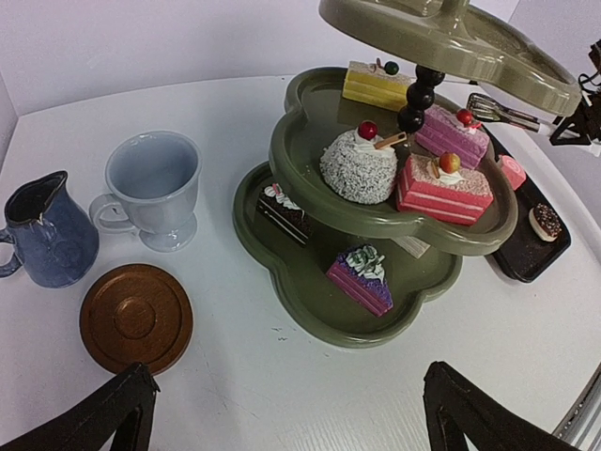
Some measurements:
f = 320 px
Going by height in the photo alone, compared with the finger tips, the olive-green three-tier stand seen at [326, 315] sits higher.
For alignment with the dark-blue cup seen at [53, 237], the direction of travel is left.
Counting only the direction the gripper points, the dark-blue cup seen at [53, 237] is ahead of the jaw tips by 14.1cm.
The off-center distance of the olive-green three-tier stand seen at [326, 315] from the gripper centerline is 3.3cm right.
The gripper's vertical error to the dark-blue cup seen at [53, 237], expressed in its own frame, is 2.6cm down.
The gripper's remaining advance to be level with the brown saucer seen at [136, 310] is 14.1cm.
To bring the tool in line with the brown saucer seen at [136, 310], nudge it left.
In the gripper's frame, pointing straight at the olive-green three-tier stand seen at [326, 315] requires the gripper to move down.
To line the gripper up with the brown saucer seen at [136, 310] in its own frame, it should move 14.4cm left and 10.1cm down.
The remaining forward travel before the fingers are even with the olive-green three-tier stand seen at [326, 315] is 16.8cm.
